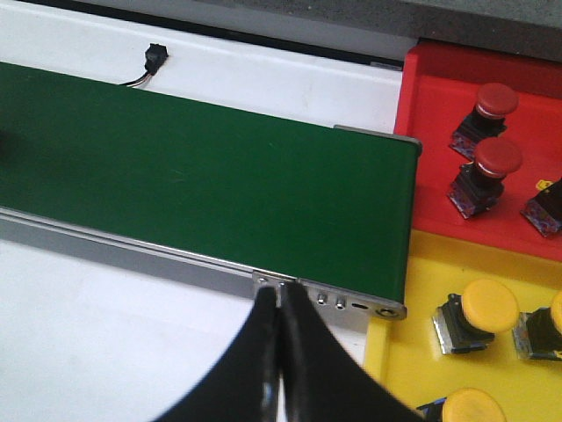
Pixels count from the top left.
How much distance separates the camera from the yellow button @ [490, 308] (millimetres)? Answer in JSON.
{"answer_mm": 292}
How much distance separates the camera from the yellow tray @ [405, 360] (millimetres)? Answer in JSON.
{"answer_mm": 346}
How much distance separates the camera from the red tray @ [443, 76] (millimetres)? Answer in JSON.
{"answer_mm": 514}
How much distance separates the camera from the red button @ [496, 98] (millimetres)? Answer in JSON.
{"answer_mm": 396}
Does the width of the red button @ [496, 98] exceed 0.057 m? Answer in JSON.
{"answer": false}
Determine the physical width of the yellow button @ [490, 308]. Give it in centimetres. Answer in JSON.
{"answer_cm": 3.7}
